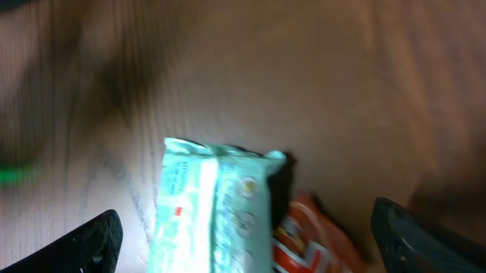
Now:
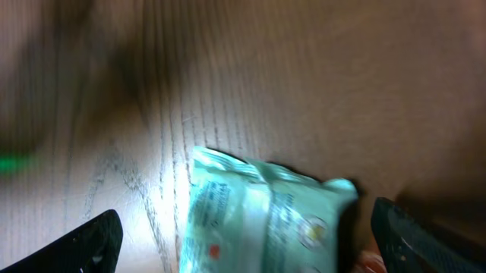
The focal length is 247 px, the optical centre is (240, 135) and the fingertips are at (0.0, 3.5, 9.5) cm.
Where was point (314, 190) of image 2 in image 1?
[250, 159]
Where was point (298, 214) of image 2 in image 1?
[236, 176]
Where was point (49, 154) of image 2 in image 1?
[50, 159]
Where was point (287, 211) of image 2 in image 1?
[229, 174]
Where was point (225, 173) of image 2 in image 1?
[188, 154]
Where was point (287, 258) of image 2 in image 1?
[229, 208]
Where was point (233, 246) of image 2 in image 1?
[192, 205]
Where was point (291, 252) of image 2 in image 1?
[232, 203]
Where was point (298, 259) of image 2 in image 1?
[236, 207]
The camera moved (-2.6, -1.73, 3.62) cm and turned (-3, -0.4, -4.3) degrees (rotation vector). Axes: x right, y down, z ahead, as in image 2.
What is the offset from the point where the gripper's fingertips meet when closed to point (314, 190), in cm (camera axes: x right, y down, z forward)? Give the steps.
Match in image 1: (250, 159)
Lens distortion: small
Without the rotation = (250, 159) rotated by (3, 0.4, 4.3) degrees = (250, 147)
Shift in x = 250 - 314 = -64 px
Pixels from centre = 250 - 240 = 10 px
Depth = (focal length * move right - pixels from centre * move ahead) / shift = (247 * (-2.6) - 10 * 3.62) / (-64) = (-642.2 - 36.2) / (-64) = -678.4 / (-64) = 10.6 cm
Right of the camera = (x - centre x) * depth / focal length = (314 - 240) * 10.6 / 247 = 3.2 cm
Down from the camera = (y - centre y) * depth / focal length = (190 - 135) * 10.6 / 247 = 2.4 cm
Offset = (right, down, depth) - fingertips = (3.2, 2.4, 10.6) - (0.0, 3.5, 9.5) = (3.2, -1.1, 1.1) cm
Is that point where the fingertips would close? no
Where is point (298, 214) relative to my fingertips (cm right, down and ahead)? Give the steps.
Match in image 1: (236, 176)
Lens distortion: small
Without the rotation = (236, 176) rotated by (3, 0.4, 4.3) degrees = (235, 162)
Shift in x = 235 - 298 = -63 px
Pixels from centre = 235 - 240 = -5 px
Depth = (focal length * move right - pixels from centre * move ahead) / shift = (247 * (-2.6) - (-5) * 3.62) / (-63) = (-642.2 - (-18.1)) / (-63) = -624.1 / (-63) = 9.9 cm
Right of the camera = (x - centre x) * depth / focal length = (298 - 240) * 9.9 / 247 = 2.3 cm
Down from the camera = (y - centre y) * depth / focal length = (214 - 135) * 9.9 / 247 = 3.2 cm
Offset = (right, down, depth) - fingertips = (2.3, 3.2, 9.9) - (0.0, 3.5, 9.5) = (2.3, -0.3, 0.4) cm
Is that point where the fingertips would close? maybe
